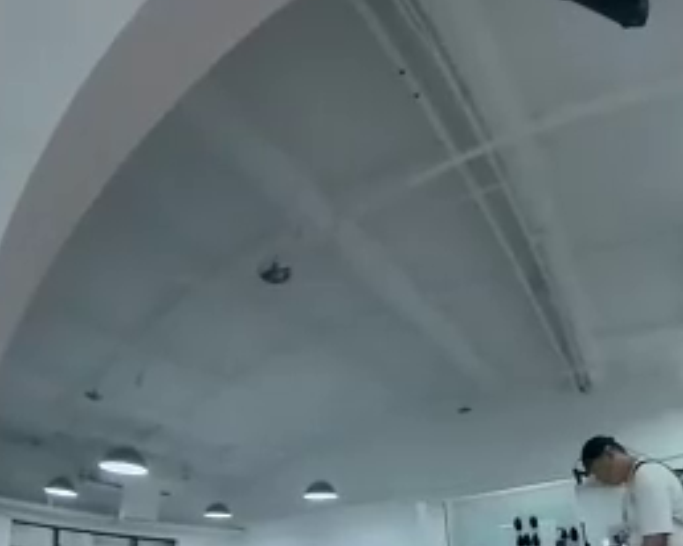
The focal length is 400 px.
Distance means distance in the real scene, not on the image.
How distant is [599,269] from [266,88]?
2999 mm

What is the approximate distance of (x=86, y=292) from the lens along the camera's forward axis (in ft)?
12.778

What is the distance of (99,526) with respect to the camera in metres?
5.401

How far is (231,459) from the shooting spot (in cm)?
664.1

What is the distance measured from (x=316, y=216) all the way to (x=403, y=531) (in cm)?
483.4

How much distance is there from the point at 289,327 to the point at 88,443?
4.586 metres

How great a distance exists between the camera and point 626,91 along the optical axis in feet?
6.661

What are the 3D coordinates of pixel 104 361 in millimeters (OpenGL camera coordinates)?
(-2998, -920, -4824)

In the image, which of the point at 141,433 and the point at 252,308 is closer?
the point at 252,308

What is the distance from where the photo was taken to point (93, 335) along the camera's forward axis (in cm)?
442.3

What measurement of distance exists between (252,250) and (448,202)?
1.609m

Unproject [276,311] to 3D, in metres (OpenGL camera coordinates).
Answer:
(-0.647, -0.365, -4.091)

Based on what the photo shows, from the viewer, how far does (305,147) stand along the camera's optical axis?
2787 mm

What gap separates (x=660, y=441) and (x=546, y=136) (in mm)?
4551

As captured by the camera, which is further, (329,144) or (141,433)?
(141,433)

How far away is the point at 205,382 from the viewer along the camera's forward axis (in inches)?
206.88

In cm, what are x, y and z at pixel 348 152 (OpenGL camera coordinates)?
(3.0, 80.0, -278.9)

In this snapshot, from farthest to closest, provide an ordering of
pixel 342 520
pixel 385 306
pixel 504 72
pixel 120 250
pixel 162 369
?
1. pixel 342 520
2. pixel 162 369
3. pixel 385 306
4. pixel 120 250
5. pixel 504 72

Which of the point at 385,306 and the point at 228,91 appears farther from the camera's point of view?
the point at 385,306

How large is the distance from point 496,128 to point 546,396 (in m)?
4.485

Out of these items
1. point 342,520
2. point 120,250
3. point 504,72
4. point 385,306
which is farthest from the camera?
point 342,520

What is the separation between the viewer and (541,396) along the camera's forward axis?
523.3 centimetres

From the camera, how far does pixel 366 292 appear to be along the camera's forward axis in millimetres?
3838
